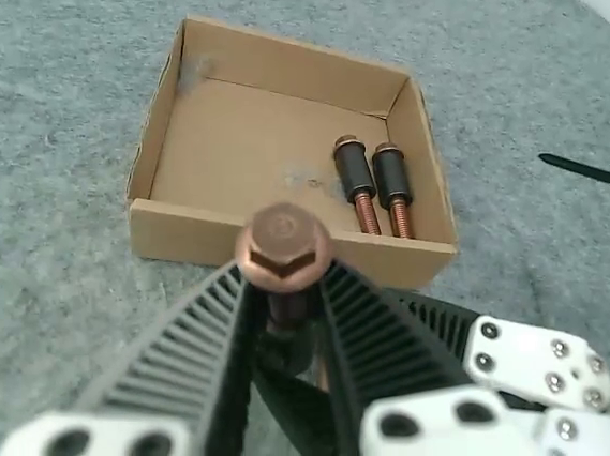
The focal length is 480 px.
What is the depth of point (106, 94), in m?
0.309
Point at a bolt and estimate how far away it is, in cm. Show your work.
Position in the image: (282, 246)
Opposite edges: (253, 284), (327, 233)
Apparent size = √((327 - 253)² + (284 - 233)²) = 90 px
Real size ≈ 2.1 cm
Depth = focal length · real size / apparent size = 480 · 2.1 / 90 = 11.2 cm
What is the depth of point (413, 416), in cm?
7.3
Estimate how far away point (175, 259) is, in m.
0.244
